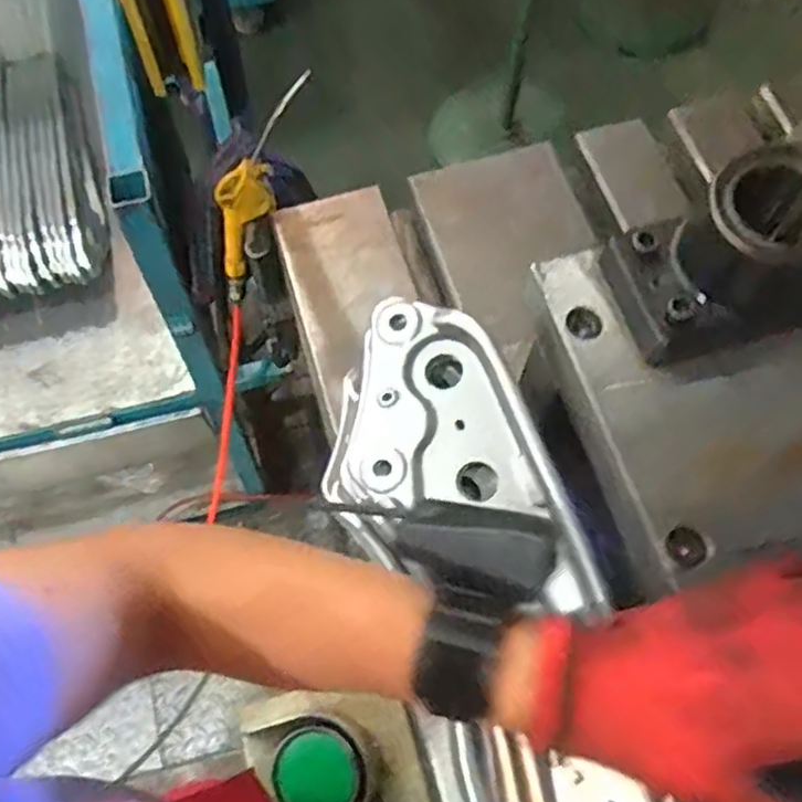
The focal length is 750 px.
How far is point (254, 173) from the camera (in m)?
0.72
